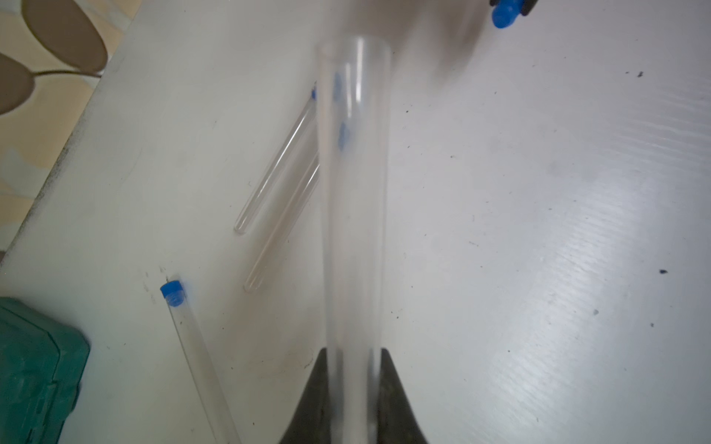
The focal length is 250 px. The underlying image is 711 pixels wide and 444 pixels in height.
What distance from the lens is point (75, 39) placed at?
334mm

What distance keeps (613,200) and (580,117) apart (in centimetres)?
6.0

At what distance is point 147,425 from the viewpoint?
0.760 feet

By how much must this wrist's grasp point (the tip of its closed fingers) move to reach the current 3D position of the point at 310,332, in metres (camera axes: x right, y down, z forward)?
(-0.036, 0.035, 0.110)

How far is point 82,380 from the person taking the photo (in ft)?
0.857

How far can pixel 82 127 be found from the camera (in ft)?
1.113

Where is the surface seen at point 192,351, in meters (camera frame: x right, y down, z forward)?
(-0.152, 0.114, 0.232)

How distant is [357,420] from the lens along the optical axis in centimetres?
6.2

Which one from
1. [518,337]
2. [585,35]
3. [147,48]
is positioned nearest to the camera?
[518,337]

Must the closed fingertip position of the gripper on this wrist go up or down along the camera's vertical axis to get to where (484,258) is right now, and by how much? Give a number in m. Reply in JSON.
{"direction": "up", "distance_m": 0.025}

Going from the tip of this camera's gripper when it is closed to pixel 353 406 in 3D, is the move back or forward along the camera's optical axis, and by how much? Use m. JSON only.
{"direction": "back", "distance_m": 0.029}

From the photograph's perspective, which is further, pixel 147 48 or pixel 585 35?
pixel 147 48

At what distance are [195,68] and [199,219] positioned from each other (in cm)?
17.9

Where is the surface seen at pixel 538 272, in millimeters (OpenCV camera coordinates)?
(126, 33, 170)

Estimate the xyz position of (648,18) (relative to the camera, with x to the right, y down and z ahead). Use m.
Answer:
(0.210, -0.136, 0.178)

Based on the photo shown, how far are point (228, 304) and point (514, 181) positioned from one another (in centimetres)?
26.0

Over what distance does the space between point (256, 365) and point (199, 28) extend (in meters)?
0.370

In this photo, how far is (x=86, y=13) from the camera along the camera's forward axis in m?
0.333

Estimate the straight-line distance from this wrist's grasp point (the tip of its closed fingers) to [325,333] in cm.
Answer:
11.4

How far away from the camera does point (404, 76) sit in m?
0.221

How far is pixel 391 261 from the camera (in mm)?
197

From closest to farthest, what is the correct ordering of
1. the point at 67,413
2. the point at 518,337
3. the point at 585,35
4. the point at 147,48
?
the point at 518,337 → the point at 585,35 → the point at 67,413 → the point at 147,48

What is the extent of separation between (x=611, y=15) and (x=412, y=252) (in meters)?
0.222

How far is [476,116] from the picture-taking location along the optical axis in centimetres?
19.8

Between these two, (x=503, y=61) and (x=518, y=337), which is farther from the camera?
(x=503, y=61)

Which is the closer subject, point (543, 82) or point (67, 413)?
point (543, 82)

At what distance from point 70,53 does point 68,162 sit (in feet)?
0.454
